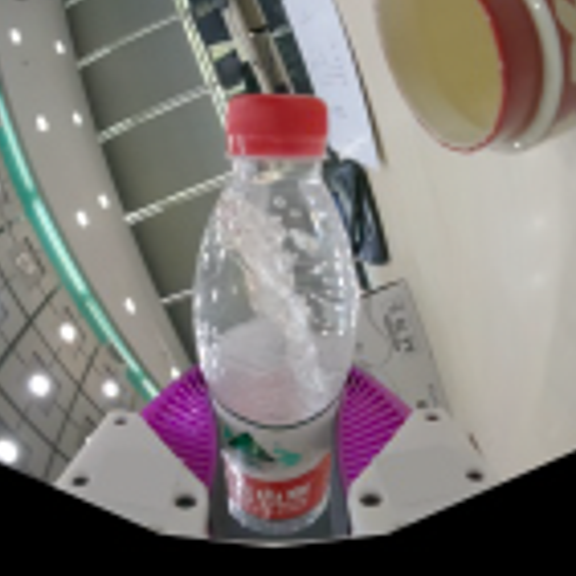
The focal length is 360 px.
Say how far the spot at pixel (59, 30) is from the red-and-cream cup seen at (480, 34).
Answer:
5.9 meters
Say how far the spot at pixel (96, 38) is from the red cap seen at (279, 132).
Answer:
6.0 meters
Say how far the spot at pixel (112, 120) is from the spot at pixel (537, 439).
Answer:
5.6 meters
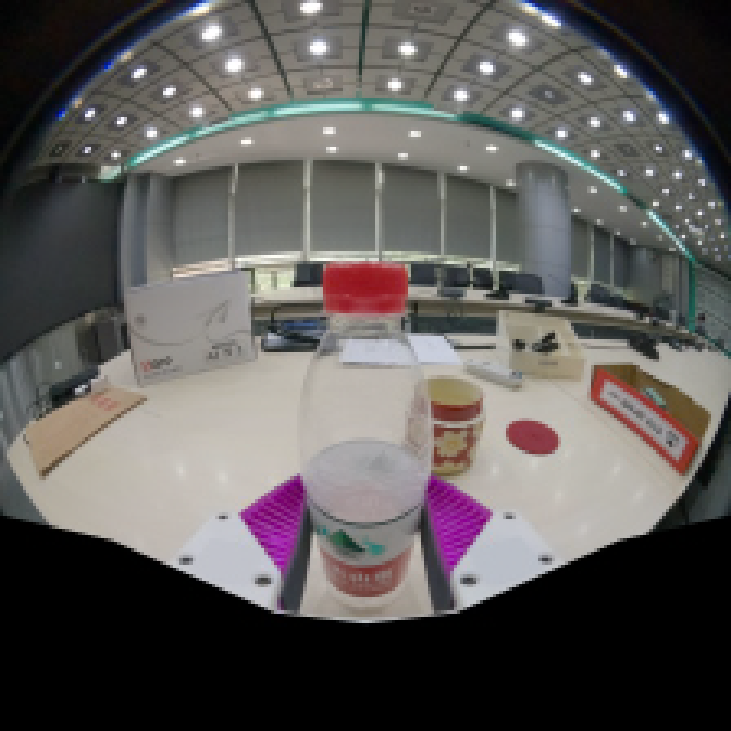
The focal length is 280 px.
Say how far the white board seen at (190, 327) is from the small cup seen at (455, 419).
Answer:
0.6 meters
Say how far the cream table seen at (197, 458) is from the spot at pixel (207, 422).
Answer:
0.1 meters
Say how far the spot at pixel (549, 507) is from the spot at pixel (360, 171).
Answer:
5.6 meters
